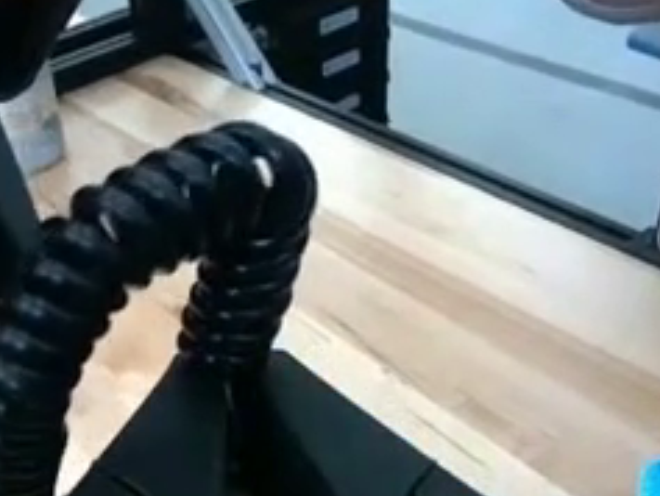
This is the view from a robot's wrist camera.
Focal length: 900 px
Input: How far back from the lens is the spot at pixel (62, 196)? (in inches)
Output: 20.6 inches
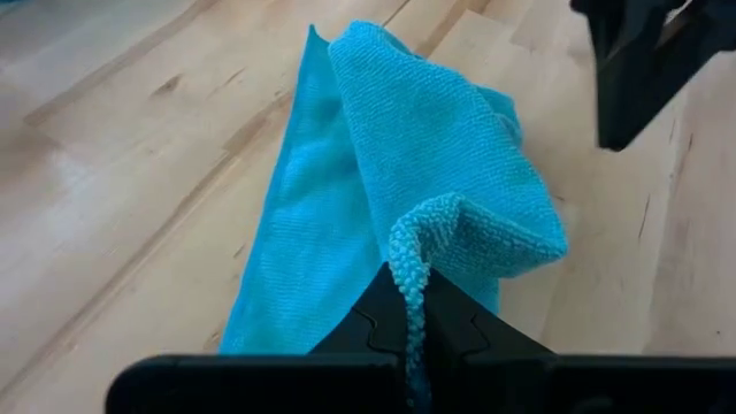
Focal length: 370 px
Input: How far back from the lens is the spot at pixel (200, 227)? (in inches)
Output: 7.4 inches
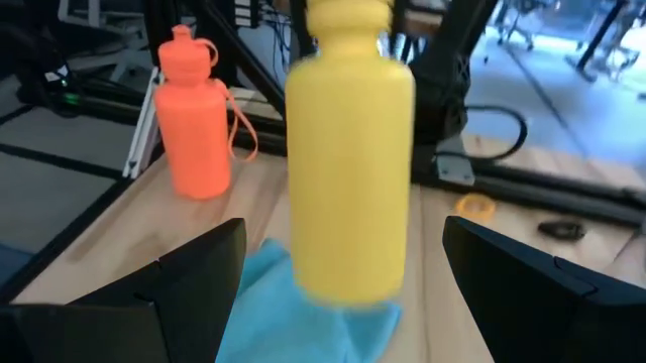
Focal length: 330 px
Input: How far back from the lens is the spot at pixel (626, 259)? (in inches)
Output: 16.1 inches
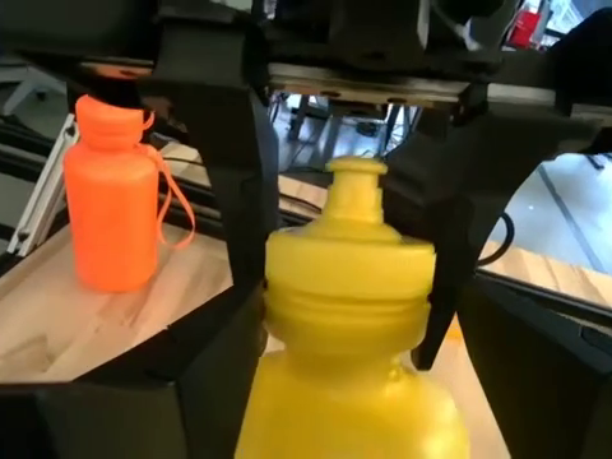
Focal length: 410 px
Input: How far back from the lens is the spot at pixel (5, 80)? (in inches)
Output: 97.3 inches
